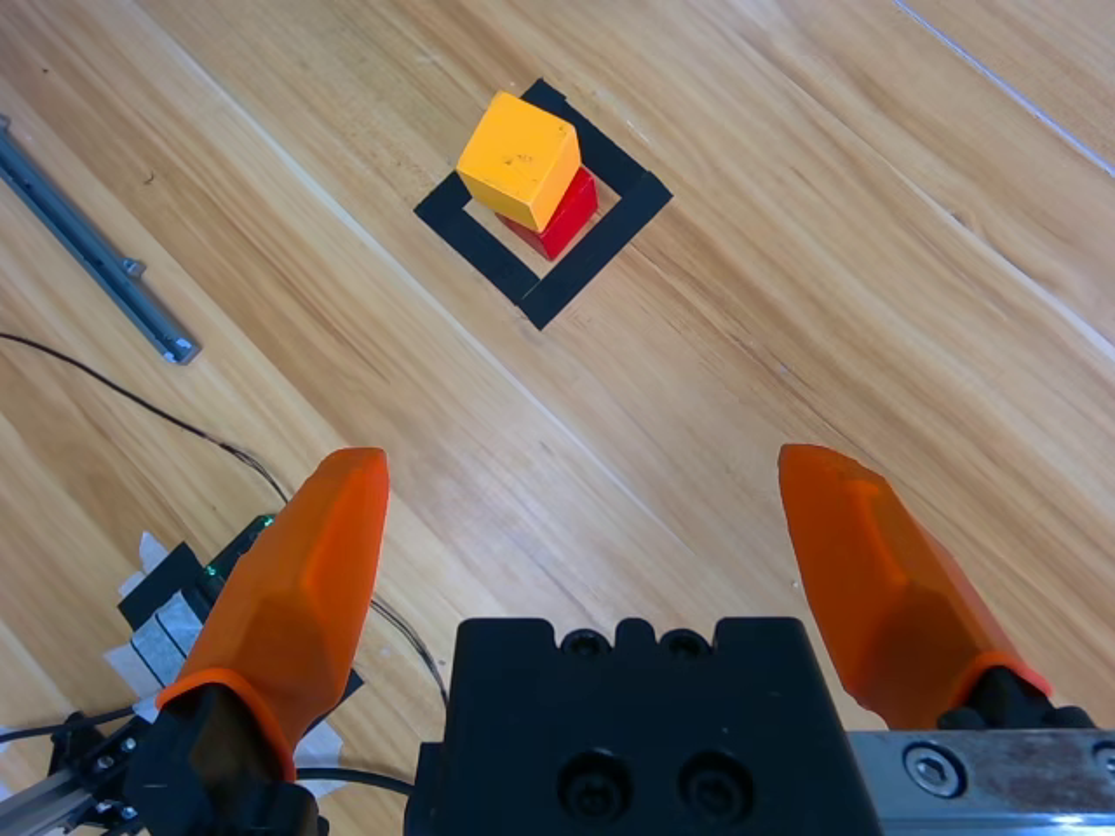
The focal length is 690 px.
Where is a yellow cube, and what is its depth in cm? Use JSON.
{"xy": [520, 161], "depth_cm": 29.6}
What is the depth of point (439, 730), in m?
0.363
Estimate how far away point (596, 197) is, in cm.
35.8
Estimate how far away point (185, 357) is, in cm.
38.9
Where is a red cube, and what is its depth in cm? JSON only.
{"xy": [575, 209], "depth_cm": 34.5}
